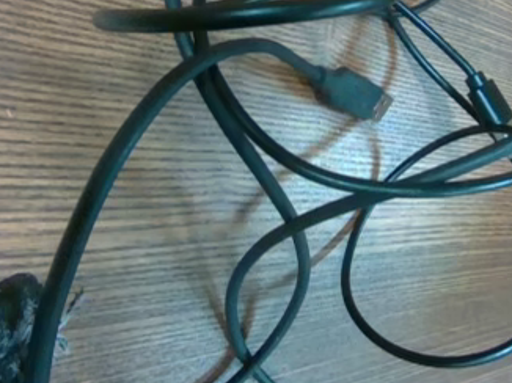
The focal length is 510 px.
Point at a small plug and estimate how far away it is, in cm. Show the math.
Pixel: (347, 93)
Endpoints: (342, 110), (361, 76)
Apparent size = sqrt((361 - 342)**2 + (110 - 76)**2) = 39 px
Actual size ~ 1.5 cm
Depth = focal length * actual size / apparent size = 510 * 1.5 / 39 = 19.6 cm
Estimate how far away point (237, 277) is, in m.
0.169
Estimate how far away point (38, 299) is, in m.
0.094
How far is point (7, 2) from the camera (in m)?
0.124
